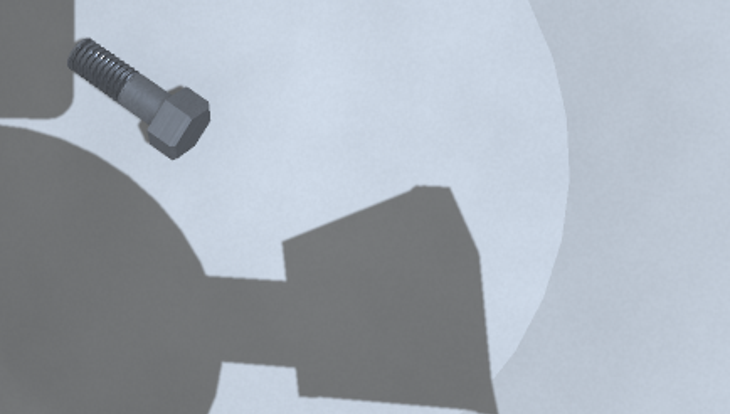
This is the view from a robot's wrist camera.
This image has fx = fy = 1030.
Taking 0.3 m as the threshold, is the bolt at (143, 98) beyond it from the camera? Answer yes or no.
No.
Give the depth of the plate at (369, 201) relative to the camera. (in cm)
21.0 cm.
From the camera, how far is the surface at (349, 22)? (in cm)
Close to 20.8 cm.
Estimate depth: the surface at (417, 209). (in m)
The camera is 0.208 m from the surface at (417, 209).
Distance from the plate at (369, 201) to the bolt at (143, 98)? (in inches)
It comes to 2.0 in.
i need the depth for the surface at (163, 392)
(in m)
The depth is 0.222 m.
